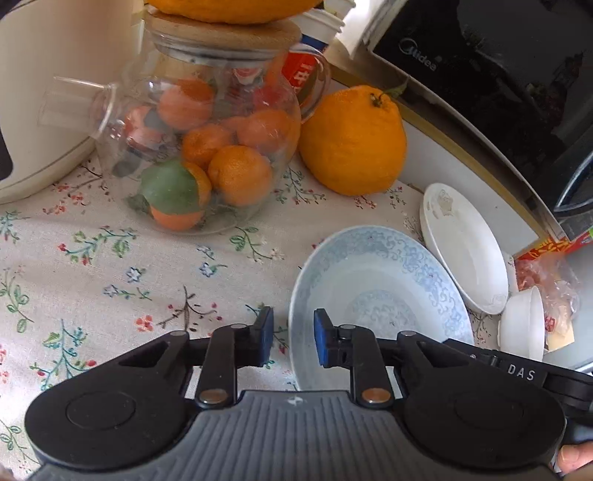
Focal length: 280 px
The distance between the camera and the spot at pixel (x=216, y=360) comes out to 7.6 cm.
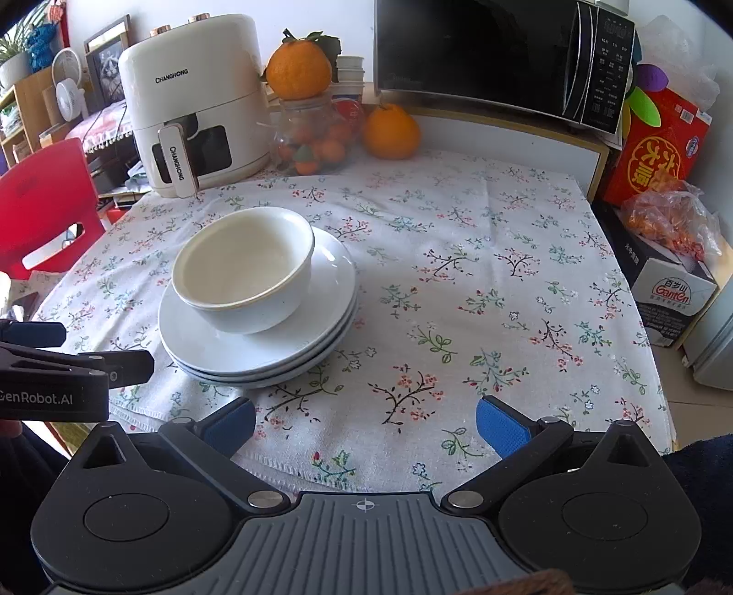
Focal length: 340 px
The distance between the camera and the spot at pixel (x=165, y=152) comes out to 37.3 cm.
